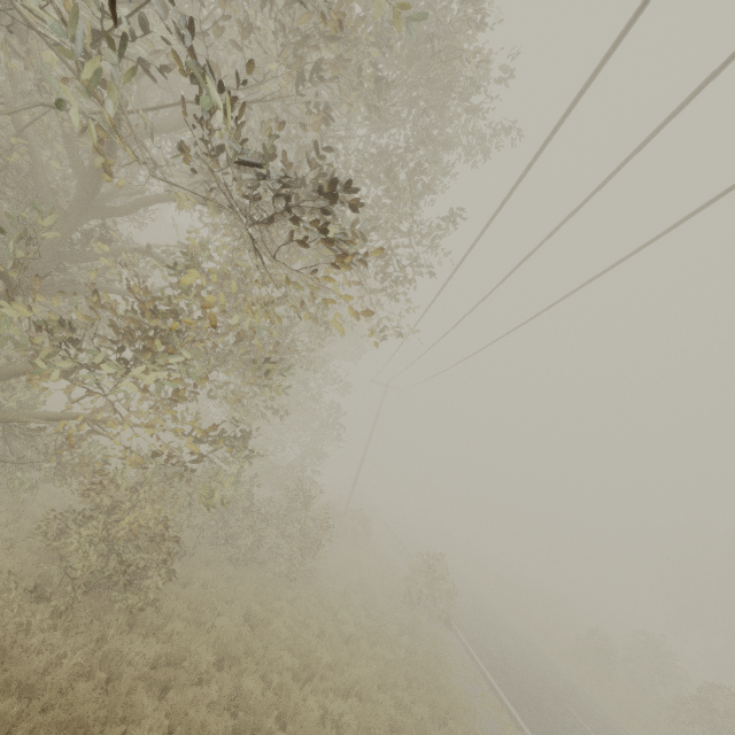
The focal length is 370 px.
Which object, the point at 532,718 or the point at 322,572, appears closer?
the point at 532,718

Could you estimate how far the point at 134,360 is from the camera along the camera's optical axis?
4.80 metres

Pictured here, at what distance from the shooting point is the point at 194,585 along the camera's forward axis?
11.0m

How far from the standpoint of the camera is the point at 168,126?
6.91 meters

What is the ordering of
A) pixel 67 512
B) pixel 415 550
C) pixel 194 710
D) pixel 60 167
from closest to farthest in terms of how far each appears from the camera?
pixel 194 710
pixel 60 167
pixel 67 512
pixel 415 550

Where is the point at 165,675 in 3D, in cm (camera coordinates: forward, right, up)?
(696, -382, -584)

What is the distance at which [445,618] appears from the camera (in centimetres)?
1844

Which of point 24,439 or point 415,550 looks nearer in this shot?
point 24,439

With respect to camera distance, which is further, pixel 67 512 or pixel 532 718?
pixel 532 718

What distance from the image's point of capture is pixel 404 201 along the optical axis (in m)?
6.54

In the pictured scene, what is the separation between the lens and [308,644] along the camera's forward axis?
32.1ft

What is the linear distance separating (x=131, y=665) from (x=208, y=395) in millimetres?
5266

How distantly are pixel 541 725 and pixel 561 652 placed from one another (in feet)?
49.2

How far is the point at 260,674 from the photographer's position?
8594mm

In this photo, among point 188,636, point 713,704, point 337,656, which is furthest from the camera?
point 713,704

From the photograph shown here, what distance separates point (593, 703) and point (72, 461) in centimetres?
2322

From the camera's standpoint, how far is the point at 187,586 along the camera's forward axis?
1110 cm

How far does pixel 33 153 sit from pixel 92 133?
5.59 metres

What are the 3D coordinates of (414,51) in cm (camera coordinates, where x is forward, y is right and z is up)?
(711, 90, 612)

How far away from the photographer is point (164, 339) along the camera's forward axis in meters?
4.55
